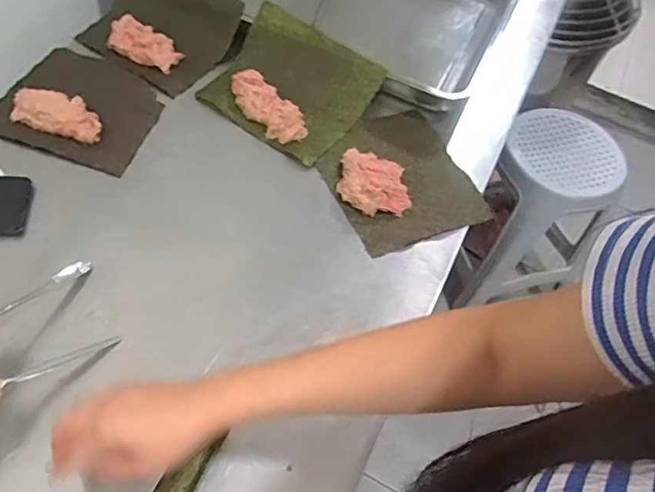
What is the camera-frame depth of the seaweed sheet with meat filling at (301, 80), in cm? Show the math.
Edge pixels: (243, 44), (359, 119)
True span across the line of sight ≈ 18.6 cm
Span in pixels = √((359 − 243)² + (119 − 44)²) = 138 px
Focal length ≈ 540 px
Depth = focal length × true span ÷ span in pixels = 540 × 18.6 ÷ 138 = 72.8 cm
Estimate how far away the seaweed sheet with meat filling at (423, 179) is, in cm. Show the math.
Edge pixels: (360, 119), (432, 238)
True span across the line of sight ≈ 17.4 cm
Span in pixels = √((432 − 360)² + (238 − 119)²) = 139 px
Depth = focal length × true span ÷ span in pixels = 540 × 17.4 ÷ 139 = 67.6 cm
